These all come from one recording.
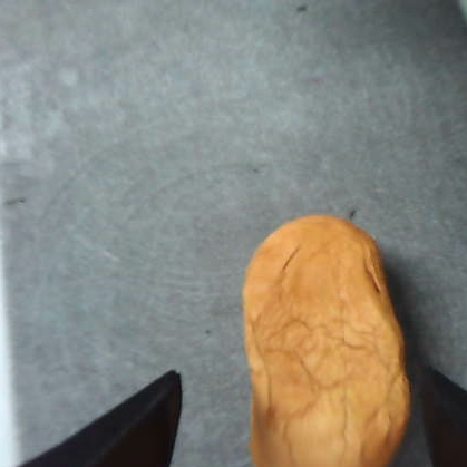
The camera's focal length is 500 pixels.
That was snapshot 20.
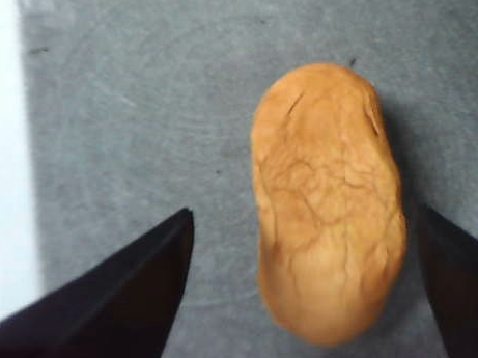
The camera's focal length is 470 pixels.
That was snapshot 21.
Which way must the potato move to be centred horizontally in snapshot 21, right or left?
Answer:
Left.
